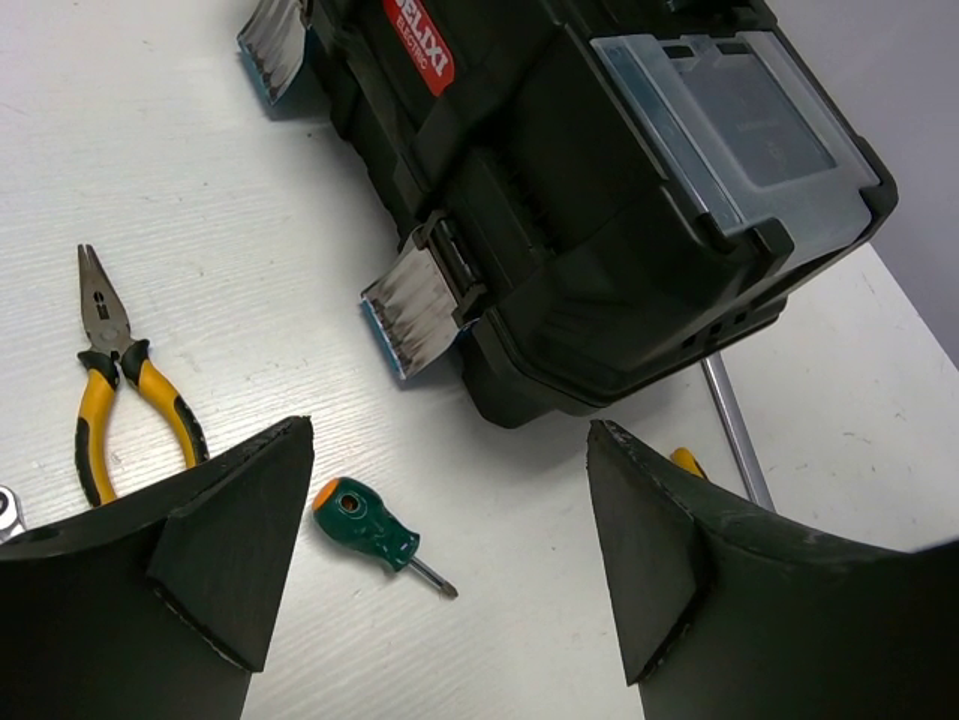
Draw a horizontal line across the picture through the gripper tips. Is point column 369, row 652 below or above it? Below.
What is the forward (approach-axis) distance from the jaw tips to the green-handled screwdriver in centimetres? About 5.1 centimeters.
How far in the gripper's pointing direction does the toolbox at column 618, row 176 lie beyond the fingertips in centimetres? About 13.1 centimeters.
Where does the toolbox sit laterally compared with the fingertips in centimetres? 6.6 centimeters to the right.
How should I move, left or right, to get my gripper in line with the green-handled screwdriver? Left.
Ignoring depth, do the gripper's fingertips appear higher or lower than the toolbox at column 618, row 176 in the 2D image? Lower.
